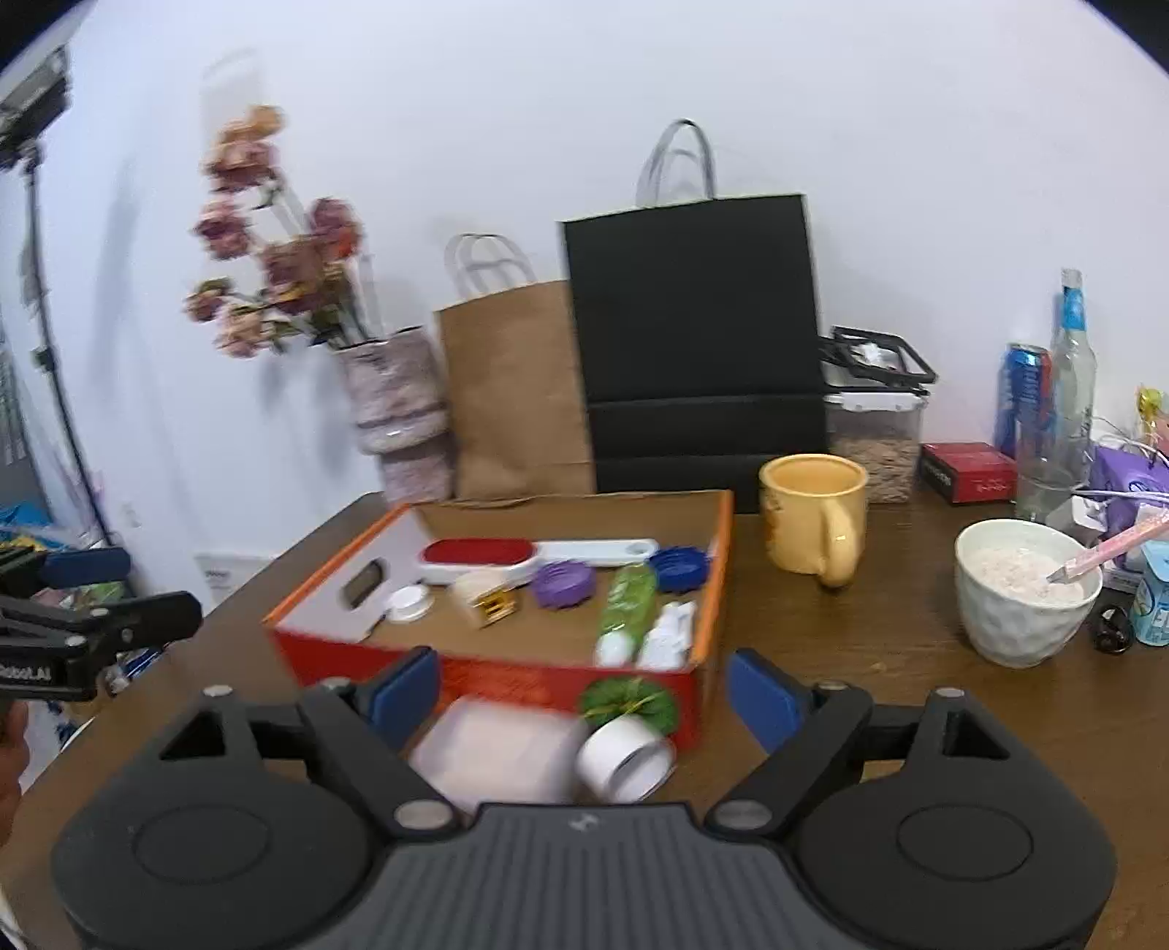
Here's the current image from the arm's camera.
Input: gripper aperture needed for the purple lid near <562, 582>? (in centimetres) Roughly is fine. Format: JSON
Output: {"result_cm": 5}
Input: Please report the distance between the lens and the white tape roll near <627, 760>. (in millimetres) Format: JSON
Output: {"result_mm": 254}
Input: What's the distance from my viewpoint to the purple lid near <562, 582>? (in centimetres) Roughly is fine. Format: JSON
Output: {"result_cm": 46}
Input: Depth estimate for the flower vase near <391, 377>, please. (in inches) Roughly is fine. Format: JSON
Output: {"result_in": 25}
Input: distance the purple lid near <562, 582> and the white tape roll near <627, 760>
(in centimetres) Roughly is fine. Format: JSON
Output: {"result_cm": 22}
